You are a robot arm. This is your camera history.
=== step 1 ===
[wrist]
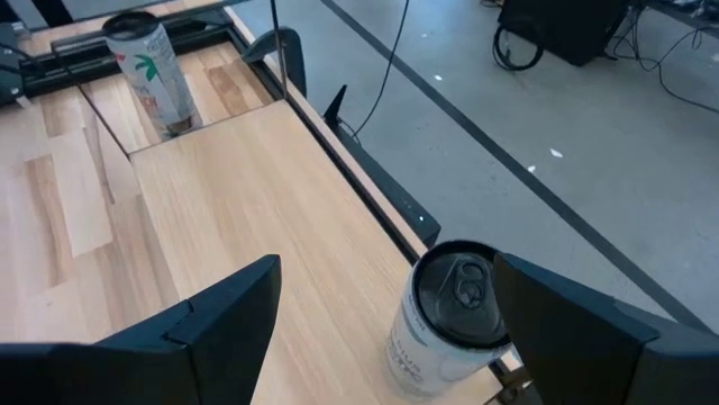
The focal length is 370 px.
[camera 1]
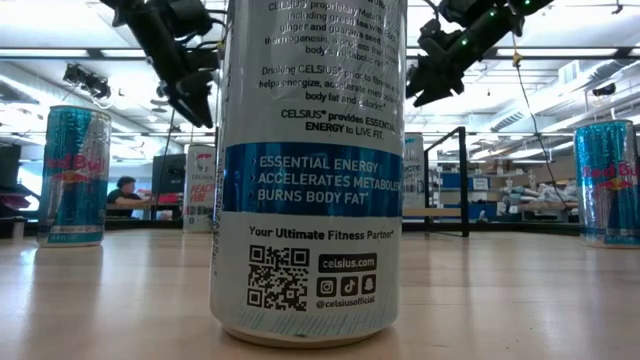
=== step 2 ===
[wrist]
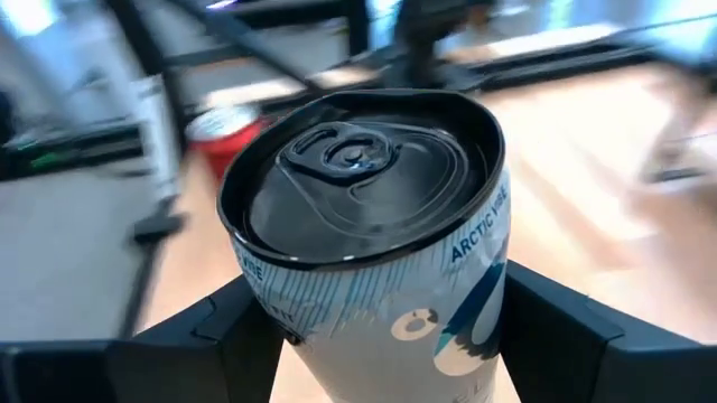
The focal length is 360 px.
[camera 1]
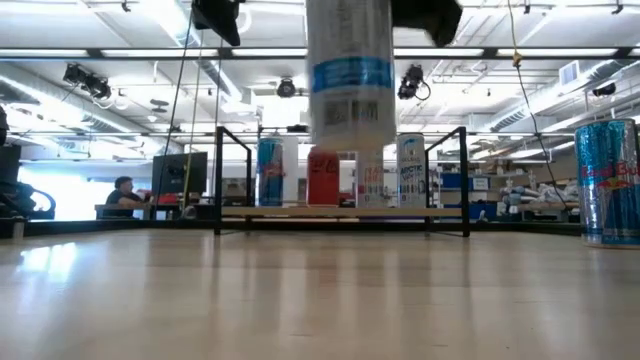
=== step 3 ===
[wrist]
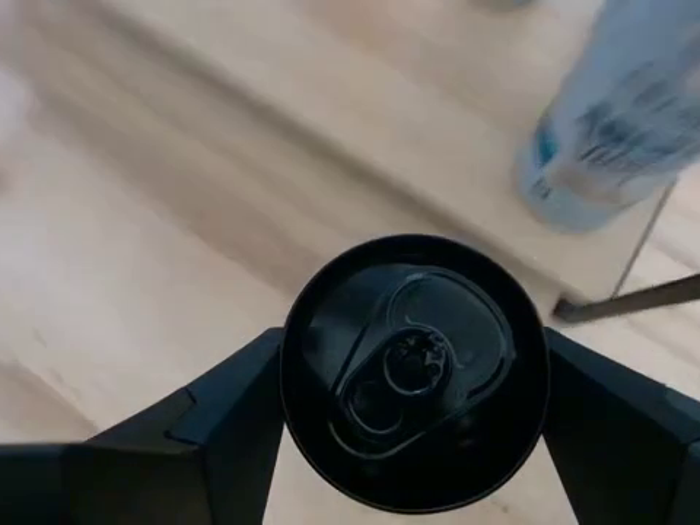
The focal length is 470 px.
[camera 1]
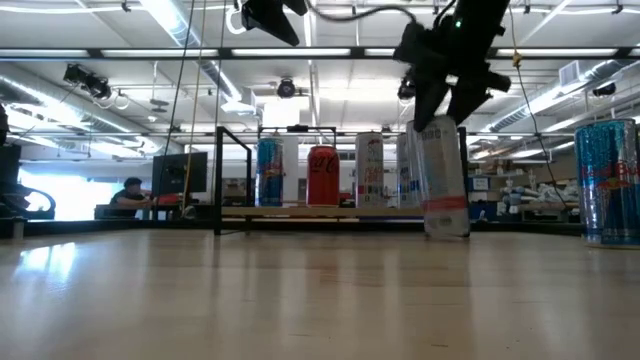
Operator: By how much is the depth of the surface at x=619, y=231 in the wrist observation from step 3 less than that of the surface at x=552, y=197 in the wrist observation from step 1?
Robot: 4.3 ft
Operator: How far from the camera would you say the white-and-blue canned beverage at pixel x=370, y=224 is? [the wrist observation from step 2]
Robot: 0.2 ft
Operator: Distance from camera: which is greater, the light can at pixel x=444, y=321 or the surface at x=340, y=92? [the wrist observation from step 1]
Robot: The surface at x=340, y=92
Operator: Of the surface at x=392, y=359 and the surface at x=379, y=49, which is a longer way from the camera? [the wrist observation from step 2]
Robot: The surface at x=379, y=49
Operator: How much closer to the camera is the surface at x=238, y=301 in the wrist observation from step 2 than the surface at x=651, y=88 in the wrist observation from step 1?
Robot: 6.2 ft
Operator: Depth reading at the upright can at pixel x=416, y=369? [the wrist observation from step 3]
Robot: 0.3 ft
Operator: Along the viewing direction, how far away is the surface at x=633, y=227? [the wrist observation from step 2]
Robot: 1.1 ft
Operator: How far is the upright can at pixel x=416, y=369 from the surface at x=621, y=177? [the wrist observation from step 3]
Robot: 0.4 ft
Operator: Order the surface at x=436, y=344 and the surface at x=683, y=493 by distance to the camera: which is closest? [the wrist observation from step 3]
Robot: The surface at x=683, y=493
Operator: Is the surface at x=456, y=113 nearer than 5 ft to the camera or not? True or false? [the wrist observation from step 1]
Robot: False
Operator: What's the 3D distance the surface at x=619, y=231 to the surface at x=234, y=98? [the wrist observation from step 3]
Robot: 0.8 ft
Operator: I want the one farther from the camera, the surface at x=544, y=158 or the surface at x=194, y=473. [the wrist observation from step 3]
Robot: The surface at x=544, y=158
